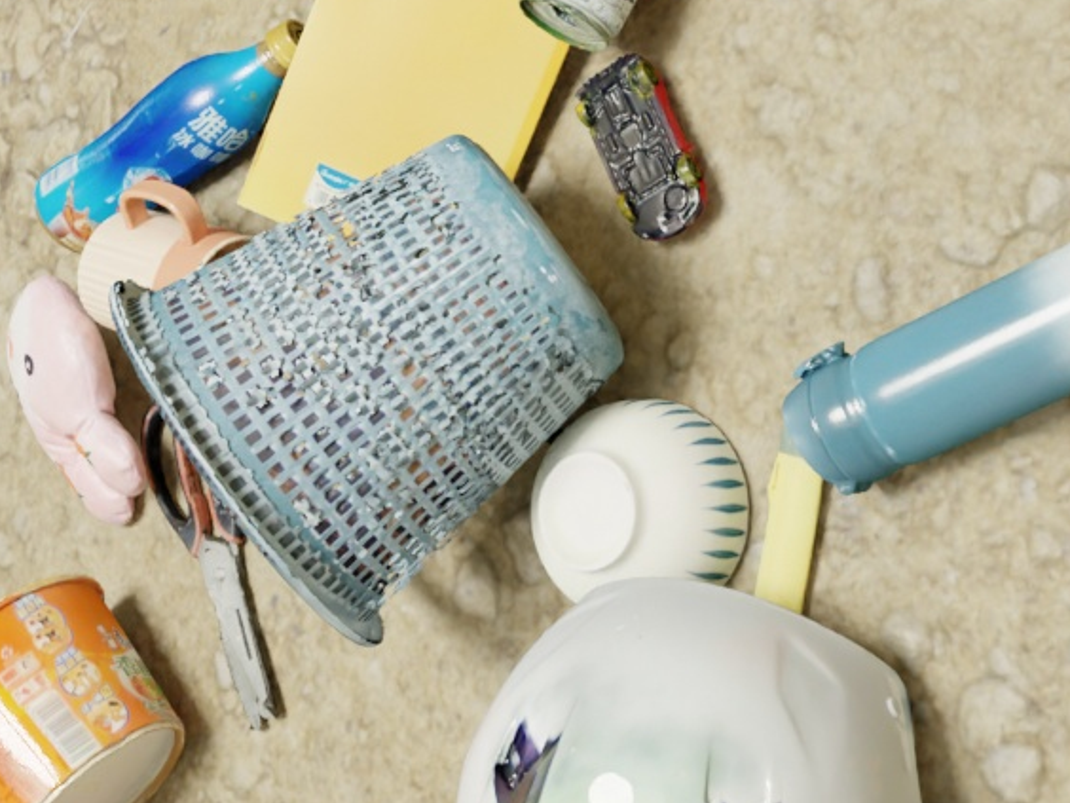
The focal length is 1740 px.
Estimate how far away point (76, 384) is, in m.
1.075
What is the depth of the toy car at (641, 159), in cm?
94.6
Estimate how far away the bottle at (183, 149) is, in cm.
110.6
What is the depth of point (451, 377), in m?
0.992
